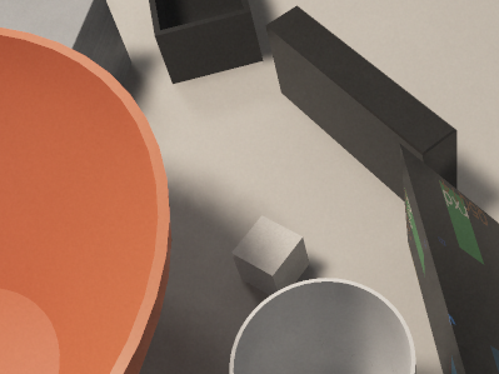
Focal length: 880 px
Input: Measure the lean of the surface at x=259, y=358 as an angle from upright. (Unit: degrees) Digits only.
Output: 7
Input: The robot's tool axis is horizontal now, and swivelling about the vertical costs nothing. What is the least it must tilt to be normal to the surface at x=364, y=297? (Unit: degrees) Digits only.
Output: 3
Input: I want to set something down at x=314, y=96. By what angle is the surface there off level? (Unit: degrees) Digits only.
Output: 90
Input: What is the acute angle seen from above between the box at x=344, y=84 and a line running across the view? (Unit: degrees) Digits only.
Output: 54
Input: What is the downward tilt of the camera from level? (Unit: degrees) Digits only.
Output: 52
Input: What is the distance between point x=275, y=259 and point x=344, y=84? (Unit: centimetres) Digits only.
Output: 8
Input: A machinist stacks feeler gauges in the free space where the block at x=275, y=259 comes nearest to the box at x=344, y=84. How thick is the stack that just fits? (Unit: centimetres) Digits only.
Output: 5
